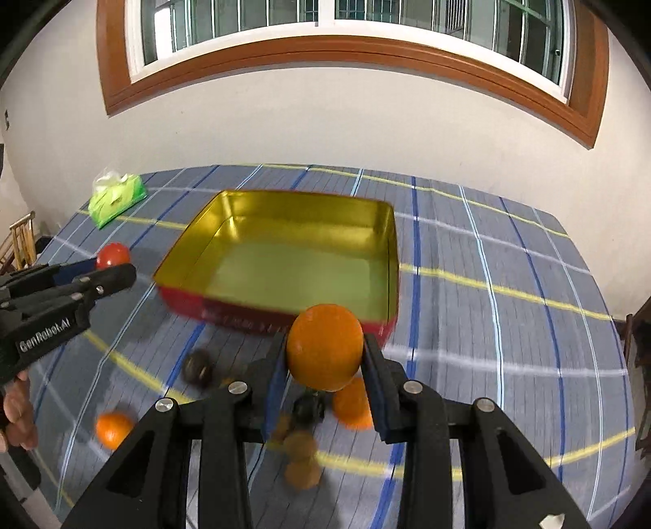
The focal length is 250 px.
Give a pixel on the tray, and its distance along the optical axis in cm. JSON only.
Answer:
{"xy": [285, 273], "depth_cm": 27.9}

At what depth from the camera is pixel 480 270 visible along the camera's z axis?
0.287m

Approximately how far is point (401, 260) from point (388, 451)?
214mm

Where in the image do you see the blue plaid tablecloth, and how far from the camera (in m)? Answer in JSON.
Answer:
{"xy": [509, 326], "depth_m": 0.229}

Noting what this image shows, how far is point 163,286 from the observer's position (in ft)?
0.663

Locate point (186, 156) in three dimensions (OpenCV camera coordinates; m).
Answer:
(-0.419, -0.365, 0.616)

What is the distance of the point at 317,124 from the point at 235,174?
0.764 feet

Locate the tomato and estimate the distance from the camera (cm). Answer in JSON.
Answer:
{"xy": [113, 254], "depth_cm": 13.1}

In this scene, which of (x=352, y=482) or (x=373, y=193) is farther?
(x=373, y=193)

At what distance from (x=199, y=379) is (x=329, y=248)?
20.8 centimetres

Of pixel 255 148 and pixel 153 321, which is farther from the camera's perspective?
pixel 255 148

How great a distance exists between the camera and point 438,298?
0.842 ft

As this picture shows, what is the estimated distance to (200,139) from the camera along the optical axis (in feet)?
1.885

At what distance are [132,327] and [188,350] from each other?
0.091 metres

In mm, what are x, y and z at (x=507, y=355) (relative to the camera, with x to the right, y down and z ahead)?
(196, 85, 205)

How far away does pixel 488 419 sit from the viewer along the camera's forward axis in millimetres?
55

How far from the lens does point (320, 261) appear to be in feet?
0.956

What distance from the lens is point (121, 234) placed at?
341 millimetres

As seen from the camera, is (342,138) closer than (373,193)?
No

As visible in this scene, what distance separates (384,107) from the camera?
1.500 ft
